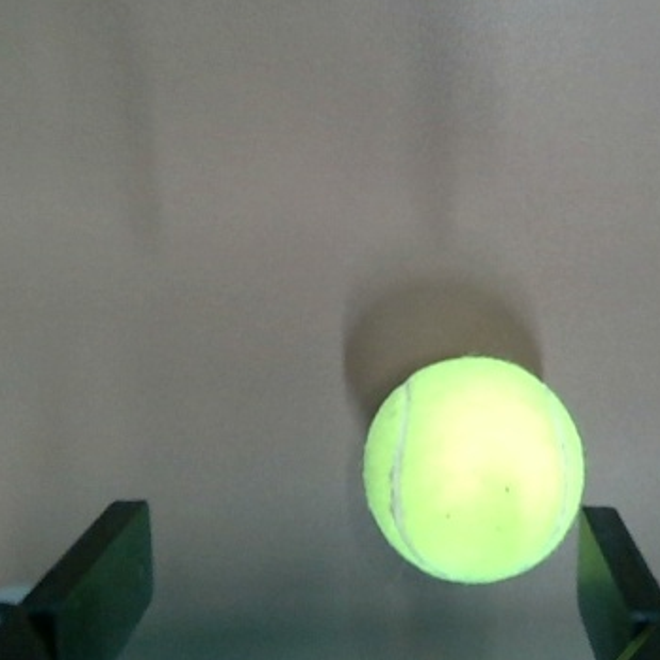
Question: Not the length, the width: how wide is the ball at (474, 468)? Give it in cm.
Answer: 6.3 cm

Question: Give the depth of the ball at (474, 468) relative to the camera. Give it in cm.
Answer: 18.9 cm

